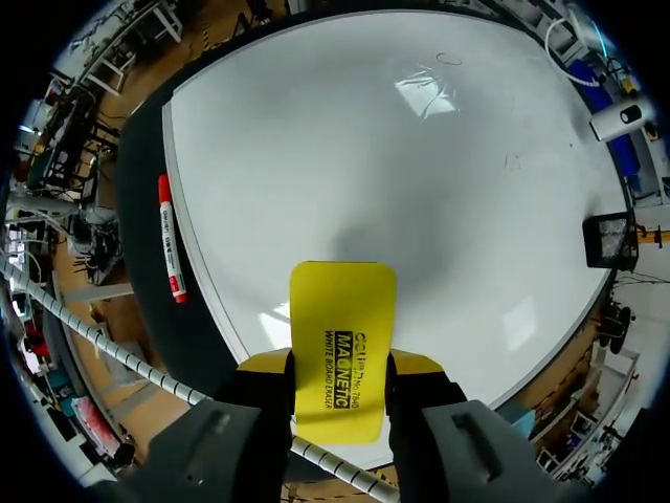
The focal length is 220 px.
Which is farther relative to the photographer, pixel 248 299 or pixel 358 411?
pixel 248 299

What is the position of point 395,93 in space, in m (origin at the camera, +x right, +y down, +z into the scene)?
(0.057, -0.170, 0.179)

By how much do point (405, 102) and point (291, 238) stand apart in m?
0.179

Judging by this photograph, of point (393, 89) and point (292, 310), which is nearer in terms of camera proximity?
point (292, 310)

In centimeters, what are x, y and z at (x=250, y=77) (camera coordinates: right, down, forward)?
(-10.8, -21.6, 18.3)

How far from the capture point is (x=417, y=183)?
17.9 centimetres

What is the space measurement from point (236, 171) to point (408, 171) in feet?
0.526

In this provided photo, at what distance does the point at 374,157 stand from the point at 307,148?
6.1 cm

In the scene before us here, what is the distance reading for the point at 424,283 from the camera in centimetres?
17.9

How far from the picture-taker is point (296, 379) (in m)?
0.091

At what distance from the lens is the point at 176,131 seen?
0.606 feet

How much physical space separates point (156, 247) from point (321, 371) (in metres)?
0.236

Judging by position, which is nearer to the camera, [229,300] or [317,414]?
[317,414]

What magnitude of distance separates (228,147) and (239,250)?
0.108 meters

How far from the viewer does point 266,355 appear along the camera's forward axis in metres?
0.087

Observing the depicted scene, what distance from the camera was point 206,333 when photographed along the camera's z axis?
0.615 ft

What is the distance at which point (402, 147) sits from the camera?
17.9 centimetres

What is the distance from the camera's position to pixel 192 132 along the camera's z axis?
0.184 meters

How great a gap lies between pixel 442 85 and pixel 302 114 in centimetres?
16.7

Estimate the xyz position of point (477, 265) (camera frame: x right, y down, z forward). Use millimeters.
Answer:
(128, 8, 178)

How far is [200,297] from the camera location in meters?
0.187
